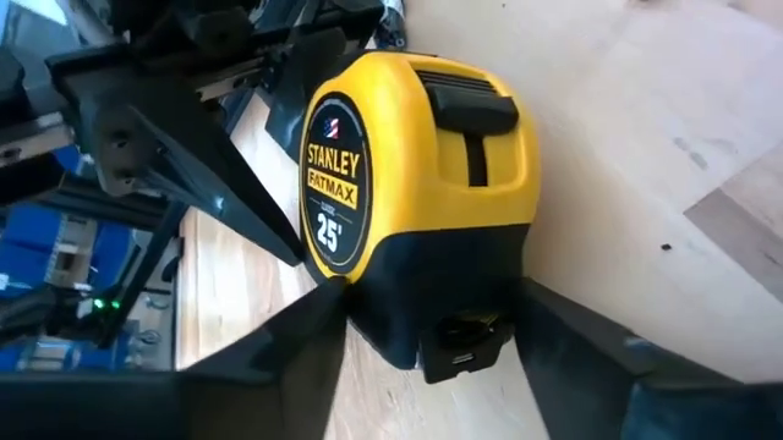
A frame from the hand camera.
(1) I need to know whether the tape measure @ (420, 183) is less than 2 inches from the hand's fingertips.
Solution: yes
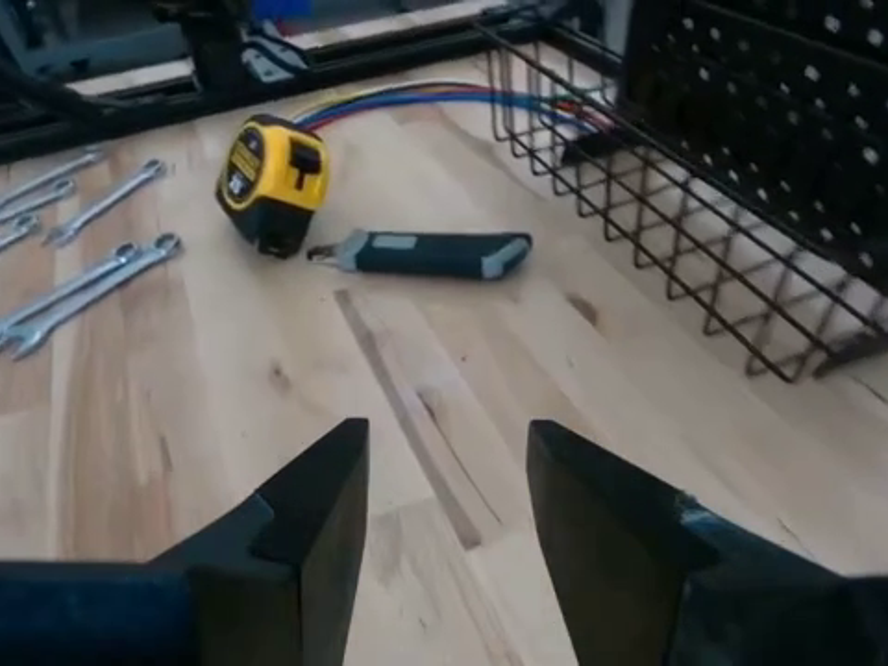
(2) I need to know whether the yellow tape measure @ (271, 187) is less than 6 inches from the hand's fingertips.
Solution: no
